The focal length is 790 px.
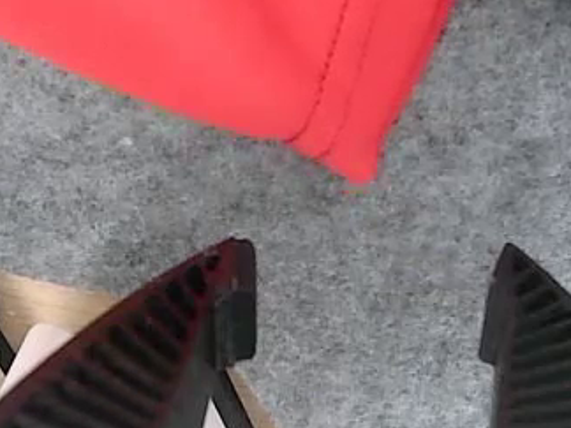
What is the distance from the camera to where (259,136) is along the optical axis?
0.551 feet

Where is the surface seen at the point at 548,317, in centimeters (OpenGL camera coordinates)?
(3.7, -1.5, -11.3)

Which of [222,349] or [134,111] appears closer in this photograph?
[222,349]

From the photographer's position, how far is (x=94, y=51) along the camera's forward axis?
6.31 inches

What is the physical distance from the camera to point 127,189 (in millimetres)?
186

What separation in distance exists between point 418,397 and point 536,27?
102 mm

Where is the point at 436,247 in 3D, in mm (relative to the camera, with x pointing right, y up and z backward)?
(36, -8, -189)

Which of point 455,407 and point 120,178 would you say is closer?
point 120,178

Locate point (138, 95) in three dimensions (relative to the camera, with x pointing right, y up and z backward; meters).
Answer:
(-0.031, 0.025, -0.167)

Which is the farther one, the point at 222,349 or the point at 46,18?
the point at 46,18

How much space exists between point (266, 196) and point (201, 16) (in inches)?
1.89

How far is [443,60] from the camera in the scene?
0.166 meters

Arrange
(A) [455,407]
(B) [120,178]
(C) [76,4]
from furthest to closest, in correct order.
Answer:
(A) [455,407], (B) [120,178], (C) [76,4]

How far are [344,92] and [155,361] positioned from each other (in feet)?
0.256

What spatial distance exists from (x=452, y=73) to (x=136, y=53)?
0.066m

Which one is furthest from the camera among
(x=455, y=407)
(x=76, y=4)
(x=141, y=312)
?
(x=455, y=407)

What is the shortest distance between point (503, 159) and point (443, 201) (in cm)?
1.7

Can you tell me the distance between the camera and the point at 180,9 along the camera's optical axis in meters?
0.153

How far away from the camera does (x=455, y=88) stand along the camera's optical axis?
0.169 m

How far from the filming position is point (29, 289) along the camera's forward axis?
0.207 metres

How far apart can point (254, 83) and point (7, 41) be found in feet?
0.171

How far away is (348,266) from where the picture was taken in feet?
0.634

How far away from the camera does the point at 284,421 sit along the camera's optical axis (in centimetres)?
21.8
